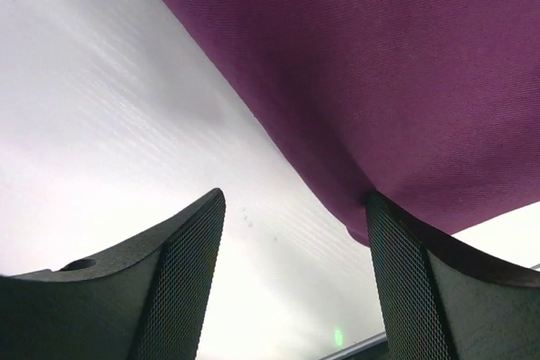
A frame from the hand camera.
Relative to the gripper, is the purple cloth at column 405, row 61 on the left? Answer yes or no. No
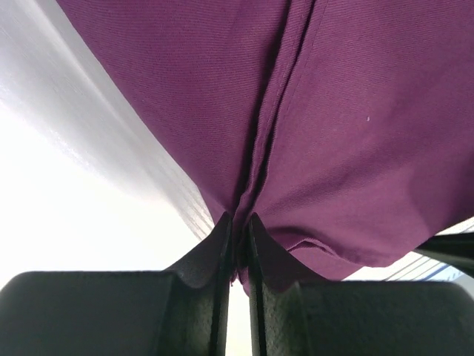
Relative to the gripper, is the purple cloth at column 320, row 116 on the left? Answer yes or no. No
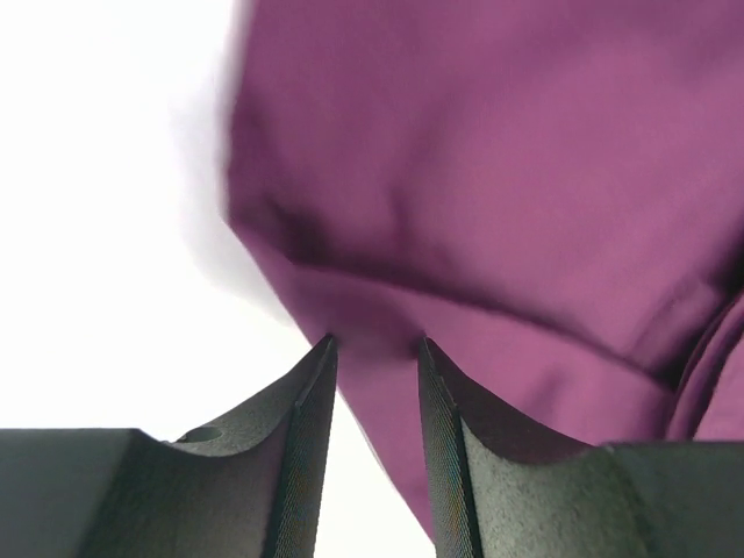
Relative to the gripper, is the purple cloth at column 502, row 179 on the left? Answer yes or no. No
